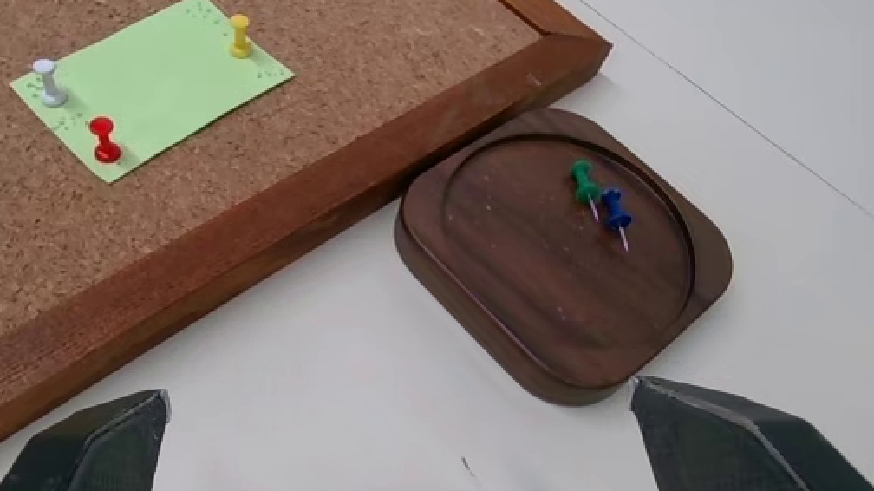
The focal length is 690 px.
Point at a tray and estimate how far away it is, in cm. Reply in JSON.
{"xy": [486, 257], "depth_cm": 20.5}
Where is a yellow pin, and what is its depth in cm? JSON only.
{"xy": [240, 33], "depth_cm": 22.3}
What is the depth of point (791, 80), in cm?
27.5
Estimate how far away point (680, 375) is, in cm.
20.3
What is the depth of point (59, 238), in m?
0.188
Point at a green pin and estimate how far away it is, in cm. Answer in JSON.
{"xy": [588, 184], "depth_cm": 21.9}
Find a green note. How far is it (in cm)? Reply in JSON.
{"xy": [153, 82], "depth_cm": 21.9}
